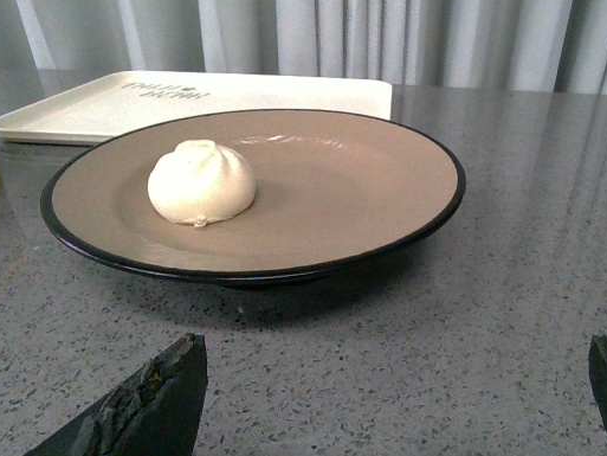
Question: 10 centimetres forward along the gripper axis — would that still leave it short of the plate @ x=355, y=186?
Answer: yep

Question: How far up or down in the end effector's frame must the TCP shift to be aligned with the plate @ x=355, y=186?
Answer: 5.1 centimetres down

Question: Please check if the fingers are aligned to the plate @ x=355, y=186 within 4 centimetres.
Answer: nope

